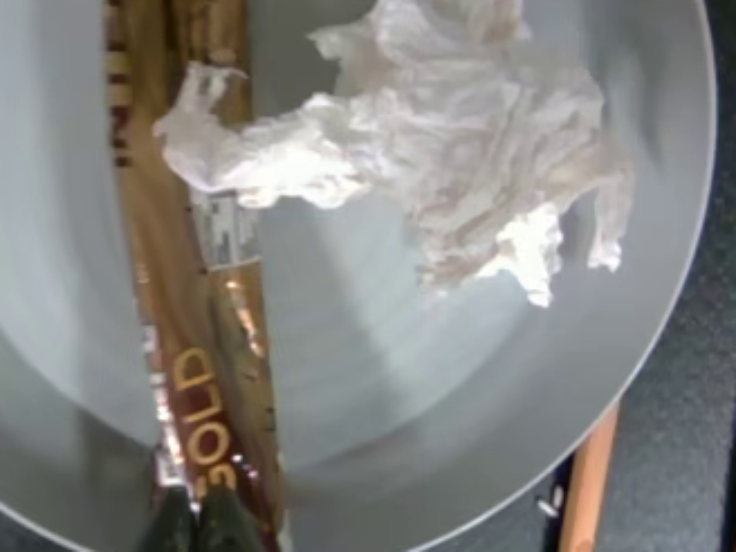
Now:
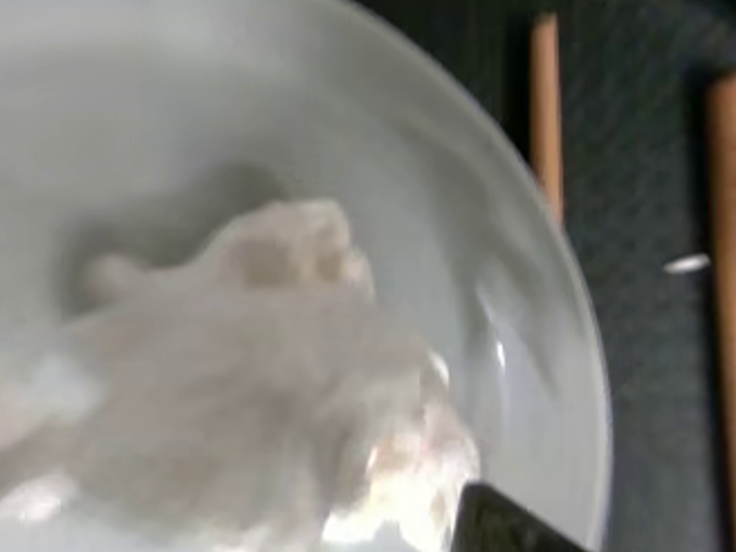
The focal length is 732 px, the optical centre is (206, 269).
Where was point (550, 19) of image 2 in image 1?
out of view
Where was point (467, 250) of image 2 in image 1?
[614, 36]
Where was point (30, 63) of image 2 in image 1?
out of view
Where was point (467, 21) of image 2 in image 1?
out of view
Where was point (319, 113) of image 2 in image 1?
out of view
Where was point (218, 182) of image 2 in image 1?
out of view
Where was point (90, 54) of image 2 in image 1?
out of view
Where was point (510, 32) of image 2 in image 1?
out of view
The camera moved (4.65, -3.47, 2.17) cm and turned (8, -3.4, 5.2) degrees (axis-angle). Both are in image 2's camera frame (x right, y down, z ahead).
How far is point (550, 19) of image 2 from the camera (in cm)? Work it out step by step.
Match in image 1: out of view, so can't triangulate
Depth by eye ≈ 14.7 cm
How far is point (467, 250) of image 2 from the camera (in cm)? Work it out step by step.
Match in image 1: (614, 36)
Lens distortion: small
Corrected for the turn = (614, 36) rotated by (-8, 3.4, -5.2) degrees = (638, 101)
Parallax in x = 638 − 467 = 171 px
Pixels from centre = 638 − 206 = 432 px
Depth = (focal length × move right − pixels from centre × move ahead) ÷ parallax = (732 × 4.65 − 432 × 2.17) ÷ 171 = (3403.8 − 937.44) ÷ 171 = 2466.36 ÷ 171 = 14.4 cm
